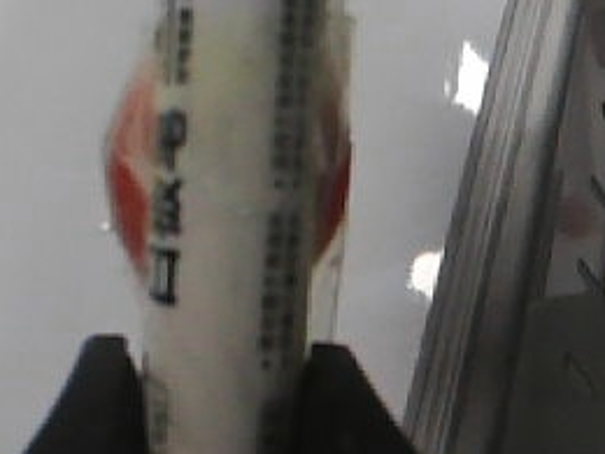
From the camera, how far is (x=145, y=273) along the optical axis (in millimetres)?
102

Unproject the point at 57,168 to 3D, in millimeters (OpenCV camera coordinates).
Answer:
(-58, -14, 268)

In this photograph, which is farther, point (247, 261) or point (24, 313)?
point (24, 313)

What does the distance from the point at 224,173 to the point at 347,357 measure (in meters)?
0.026

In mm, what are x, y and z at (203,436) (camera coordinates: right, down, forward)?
(-9, 18, 101)

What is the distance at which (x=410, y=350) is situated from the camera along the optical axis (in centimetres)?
25.9

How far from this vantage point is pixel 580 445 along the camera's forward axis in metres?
0.406

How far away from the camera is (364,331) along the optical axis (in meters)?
0.259

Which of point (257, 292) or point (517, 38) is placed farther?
point (517, 38)

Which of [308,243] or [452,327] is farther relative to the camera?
[452,327]

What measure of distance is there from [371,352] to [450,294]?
25mm

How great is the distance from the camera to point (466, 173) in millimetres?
290

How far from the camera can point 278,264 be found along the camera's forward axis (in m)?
0.099

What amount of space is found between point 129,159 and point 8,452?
137 mm

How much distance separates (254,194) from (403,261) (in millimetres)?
177

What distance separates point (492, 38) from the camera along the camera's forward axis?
32.0 cm

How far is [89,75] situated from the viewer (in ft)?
0.935

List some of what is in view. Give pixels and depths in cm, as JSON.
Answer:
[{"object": "white marker", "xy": [233, 10], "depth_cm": 9.4}]
